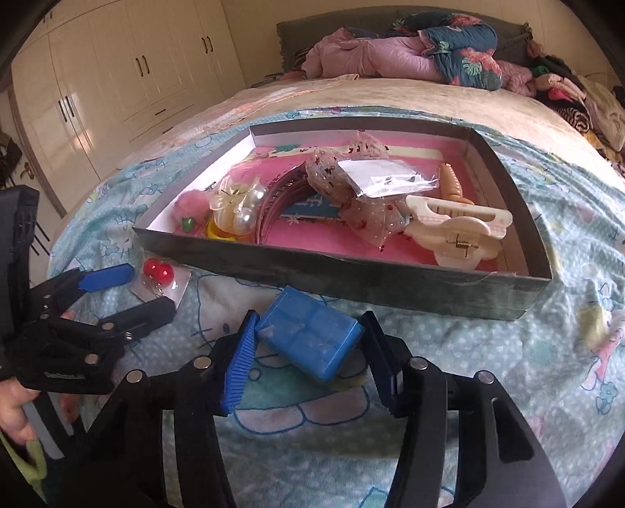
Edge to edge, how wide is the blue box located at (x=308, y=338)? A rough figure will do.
about 3 cm
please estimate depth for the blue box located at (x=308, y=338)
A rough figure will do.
about 10 cm
